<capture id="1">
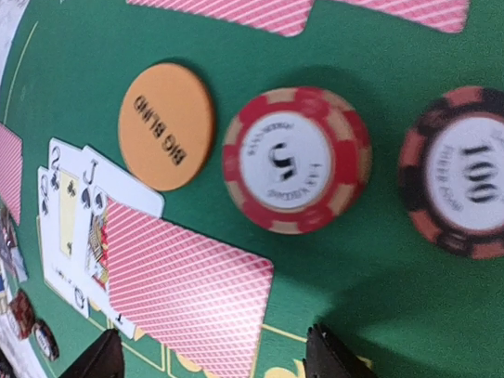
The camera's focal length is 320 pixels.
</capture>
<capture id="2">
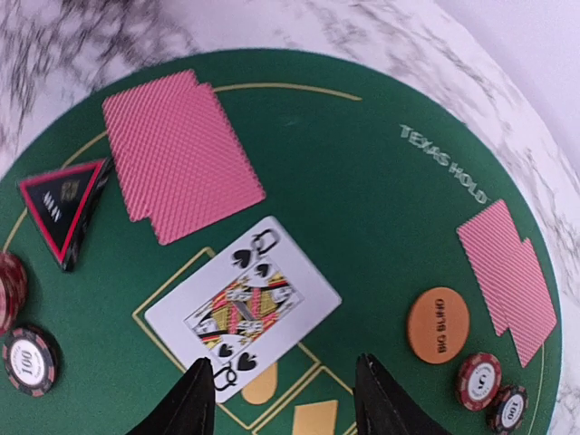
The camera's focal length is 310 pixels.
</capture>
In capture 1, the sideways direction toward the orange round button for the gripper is left.
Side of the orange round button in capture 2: right.
